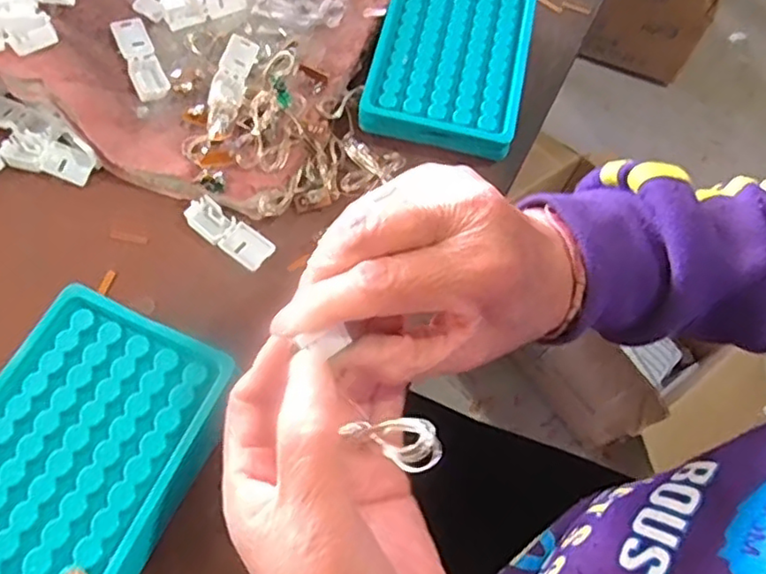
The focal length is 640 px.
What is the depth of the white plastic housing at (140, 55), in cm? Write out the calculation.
Endpoints: (123, 20), (158, 100)
Real span ≈ 5.6 cm
Span in the image = sqrt((158 - 123)^2 + (100 - 20)^2) = 87 px
Distance = focal length * real span / span in the image = 640 * 5.6 / 87 = 41.2 cm
